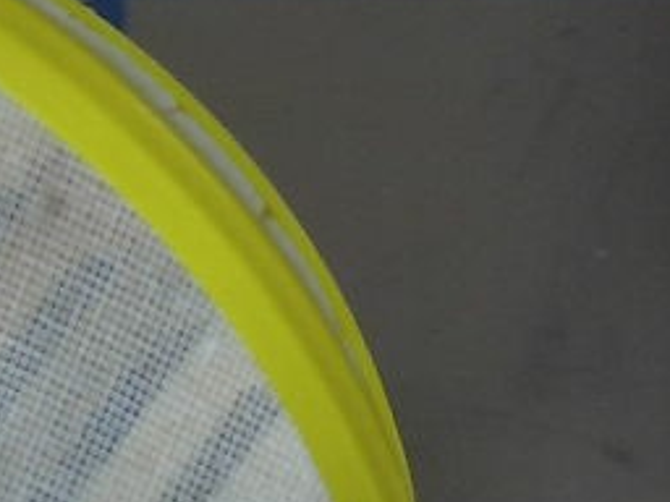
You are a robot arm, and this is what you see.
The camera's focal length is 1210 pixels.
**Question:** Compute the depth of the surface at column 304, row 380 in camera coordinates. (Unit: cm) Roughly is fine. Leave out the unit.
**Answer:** 12

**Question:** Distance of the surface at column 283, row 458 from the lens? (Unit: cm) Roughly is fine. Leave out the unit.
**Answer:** 16

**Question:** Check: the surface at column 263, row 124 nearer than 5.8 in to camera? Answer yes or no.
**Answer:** no

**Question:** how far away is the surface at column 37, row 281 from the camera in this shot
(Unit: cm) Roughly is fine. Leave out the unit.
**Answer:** 16

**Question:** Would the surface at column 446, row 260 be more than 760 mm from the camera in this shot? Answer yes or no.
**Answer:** no

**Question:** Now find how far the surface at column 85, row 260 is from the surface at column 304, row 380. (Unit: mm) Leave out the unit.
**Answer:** 48

